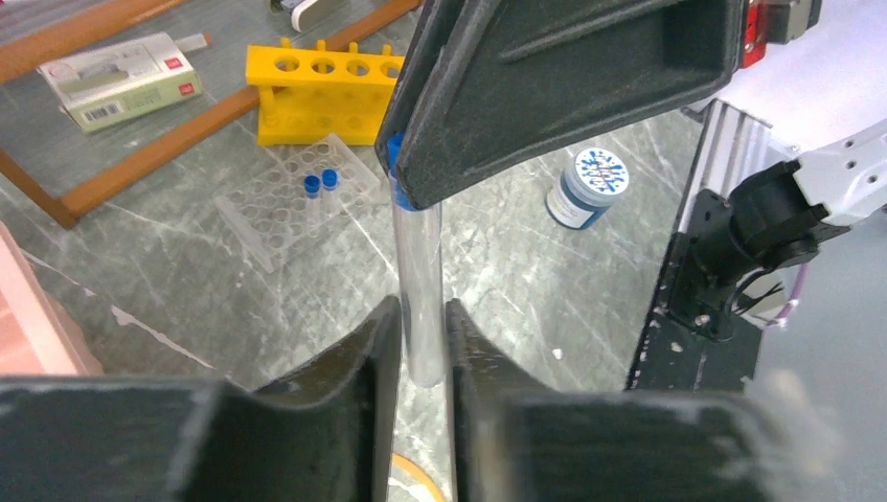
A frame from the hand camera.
When the gripper slides sideways to push the blue cap seen at (331,178), which side of the gripper leads, right or left, from the camera's view? left
Would rotating the camera to the left push the pink bin seen at (44,349) further from the centre of view? no
